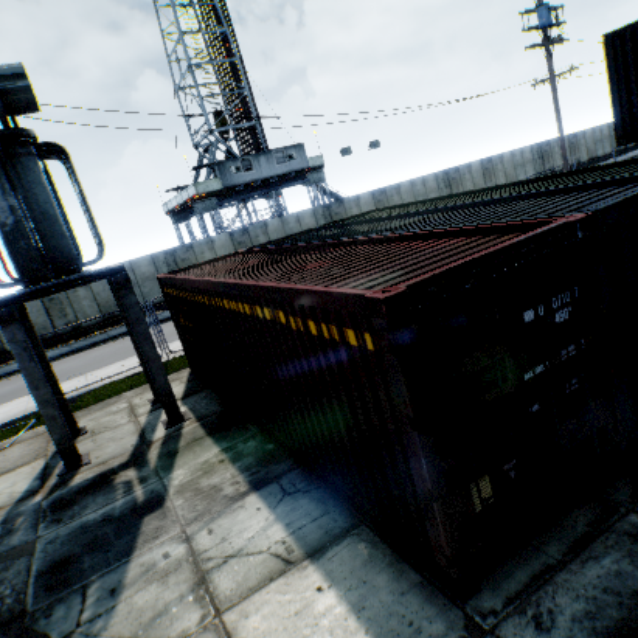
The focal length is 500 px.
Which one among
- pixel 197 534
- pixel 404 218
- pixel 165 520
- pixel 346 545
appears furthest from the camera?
pixel 404 218

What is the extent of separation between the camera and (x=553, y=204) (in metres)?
7.16

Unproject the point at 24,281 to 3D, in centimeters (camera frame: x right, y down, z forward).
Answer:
(-549, -70, 964)

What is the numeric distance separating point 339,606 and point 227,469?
394cm

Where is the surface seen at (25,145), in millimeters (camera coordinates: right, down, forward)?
(-5443, -3253, 9602)

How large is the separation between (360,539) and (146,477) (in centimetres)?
489

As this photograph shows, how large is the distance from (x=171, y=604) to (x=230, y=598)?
741 mm

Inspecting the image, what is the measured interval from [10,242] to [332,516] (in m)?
7.84

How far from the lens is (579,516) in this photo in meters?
5.11

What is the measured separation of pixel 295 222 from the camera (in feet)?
110

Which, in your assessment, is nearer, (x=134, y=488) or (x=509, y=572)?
(x=509, y=572)

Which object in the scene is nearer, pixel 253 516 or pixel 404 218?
pixel 253 516

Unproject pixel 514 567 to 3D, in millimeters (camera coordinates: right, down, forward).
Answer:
(1920, 2423, 4757)

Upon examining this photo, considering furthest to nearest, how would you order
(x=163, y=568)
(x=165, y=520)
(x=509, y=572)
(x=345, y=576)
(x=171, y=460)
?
(x=171, y=460), (x=165, y=520), (x=163, y=568), (x=345, y=576), (x=509, y=572)

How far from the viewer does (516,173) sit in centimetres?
4185

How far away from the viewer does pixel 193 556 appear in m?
6.50

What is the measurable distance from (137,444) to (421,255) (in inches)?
307

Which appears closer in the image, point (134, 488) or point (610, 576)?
point (610, 576)

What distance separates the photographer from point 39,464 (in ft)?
37.2

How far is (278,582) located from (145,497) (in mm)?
3743

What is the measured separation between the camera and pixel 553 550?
4.81 meters

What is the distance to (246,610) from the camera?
5322mm

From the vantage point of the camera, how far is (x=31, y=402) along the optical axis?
17.3m
